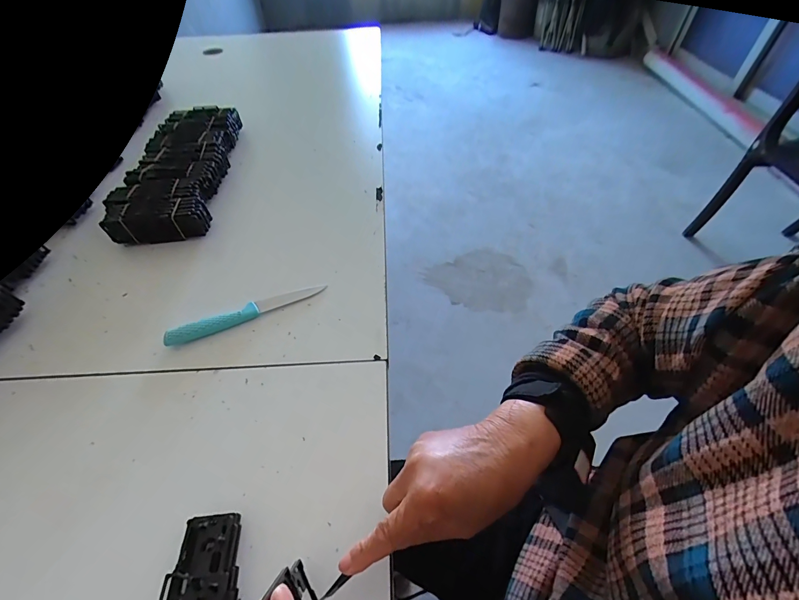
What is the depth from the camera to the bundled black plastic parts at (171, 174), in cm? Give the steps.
Edge pixels: (191, 108), (147, 244)
Real size across the line of sight ≈ 23.8 cm
Size in pixels = √((191 - 147)² + (244 - 108)²) = 143 px
Focal length ≈ 360 px
Depth = focal length · real size / size in pixels = 360 · 23.8 / 143 = 59.9 cm
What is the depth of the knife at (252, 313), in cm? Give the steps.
Edge pixels: (163, 342), (326, 285)
Real size across the line of sight ≈ 20.2 cm
Size in pixels = √((326 - 163)² + (342 - 285)²) = 173 px
Depth = focal length · real size / size in pixels = 360 · 20.2 / 173 = 42.0 cm
